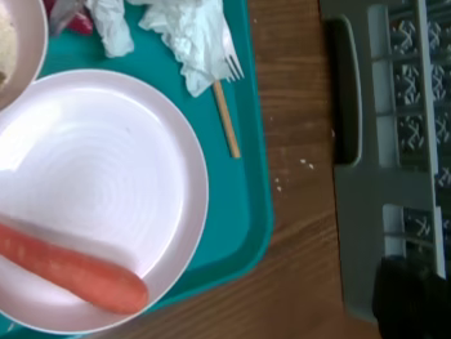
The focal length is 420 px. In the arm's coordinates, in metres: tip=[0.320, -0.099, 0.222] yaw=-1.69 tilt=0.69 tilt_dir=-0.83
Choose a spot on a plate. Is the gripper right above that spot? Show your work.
Plate: at (81, 166)
Where the gripper would land: (24, 182)
Offset right in the image: about 0.040 m
Offset up in the image: about 0.010 m
Image right, in the arm's axes = (cos(yaw), sin(yaw)) = (cos(-1.69), sin(-1.69)) = (-0.119, -0.993)
Image up, in the arm's axes = (-sin(yaw), cos(yaw)) = (0.993, -0.119)
Move = offset right * image right + offset up * image up = 0.040 * (-0.119, -0.993) + 0.010 * (0.993, -0.119) = (0.005, -0.041) m
New position = tip + move = (0.320, -0.099) + (0.005, -0.041) = (0.325, -0.140) m
Length of the move = sqrt(0.005^2 + (-0.041)^2) = 0.041 m
Lined up (within 0.02 m)? 0.041 >= 0.02, so no
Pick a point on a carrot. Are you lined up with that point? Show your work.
Carrot: at (107, 286)
Where the gripper would land: (24, 182)
Offset right in the image: about 0.051 m
Offset up in the image: about -0.070 m
Image right, in the arm's axes = (cos(yaw), sin(yaw)) = (cos(-1.69), sin(-1.69)) = (-0.119, -0.993)
Image up, in the arm's axes = (-sin(yaw), cos(yaw)) = (0.993, -0.119)
Move = offset right * image right + offset up * image up = 0.051 * (-0.119, -0.993) + (-0.070) * (0.993, -0.119) = (-0.076, -0.042) m
New position = tip + move = (0.320, -0.099) + (-0.076, -0.042) = (0.244, -0.141) m
Length of the move = sqrt((-0.076)^2 + (-0.042)^2) = 0.087 m
Lined up (within 0.02 m)? 0.087 >= 0.02, so no
